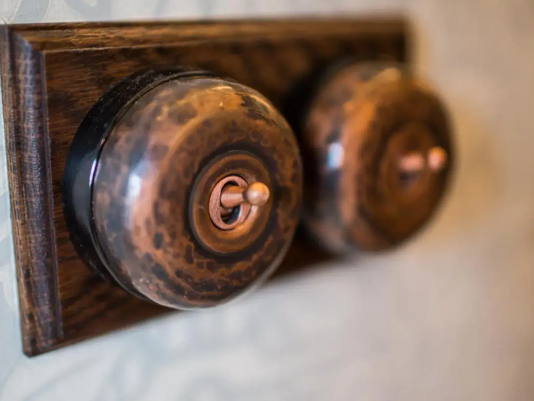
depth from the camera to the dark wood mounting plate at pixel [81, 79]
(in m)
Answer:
0.305 m.
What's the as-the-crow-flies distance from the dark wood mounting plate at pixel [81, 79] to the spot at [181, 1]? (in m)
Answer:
0.060 m.
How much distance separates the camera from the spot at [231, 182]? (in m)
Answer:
0.308 m.
